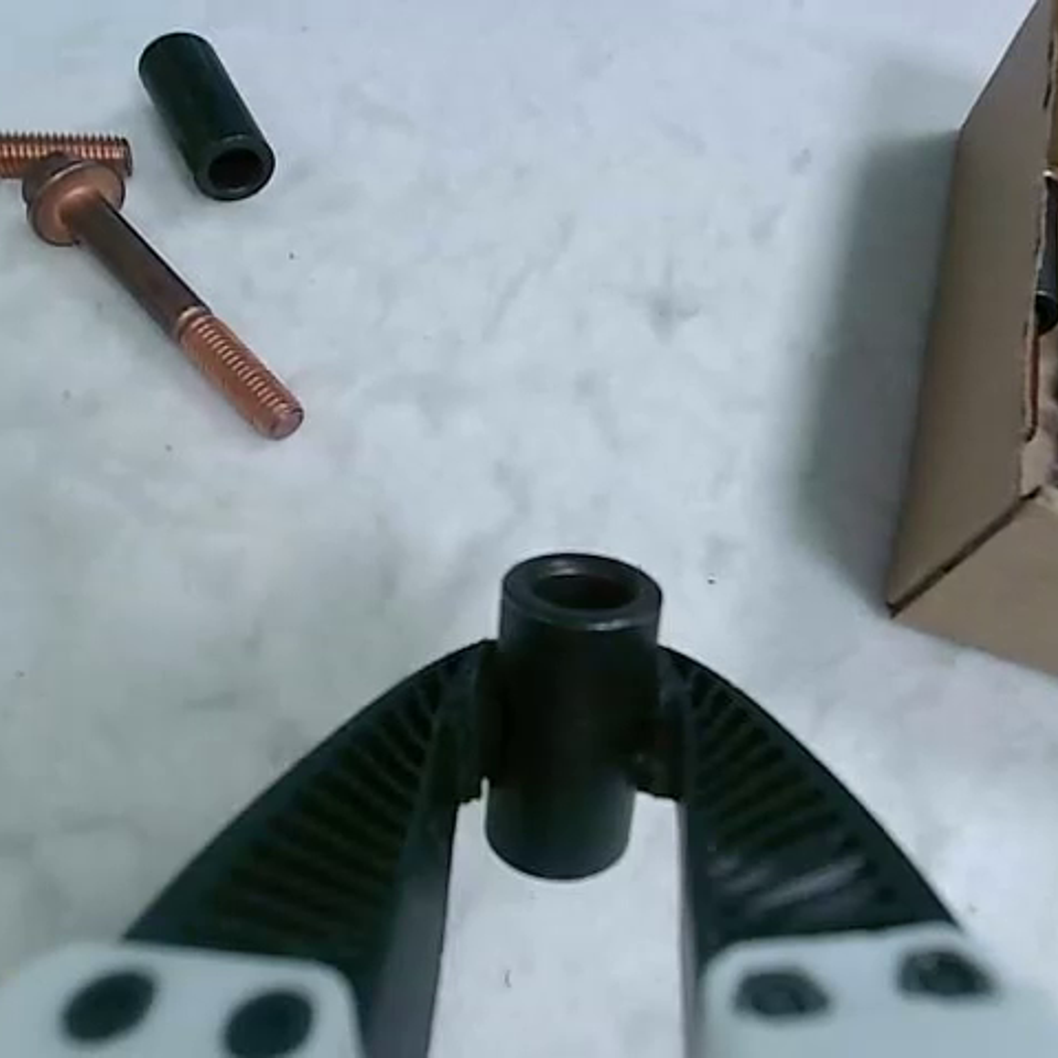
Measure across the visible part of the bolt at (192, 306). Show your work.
True span ≈ 7.3 cm
Opposite edges: (34, 165), (299, 402)
Apparent span = √((299 - 34)² + (402 - 165)²) = 356 px
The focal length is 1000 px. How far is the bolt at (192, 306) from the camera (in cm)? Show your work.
Depth = focal length × true span / apparent span = 1000 × 7.3 / 356 = 20.5 cm
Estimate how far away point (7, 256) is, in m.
0.213
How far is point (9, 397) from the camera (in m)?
0.197
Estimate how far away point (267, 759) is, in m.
0.170
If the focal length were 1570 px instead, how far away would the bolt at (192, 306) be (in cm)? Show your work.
Depth = focal length × true span / apparent span = 1570 × 7.3 / 356 = 32.2 cm
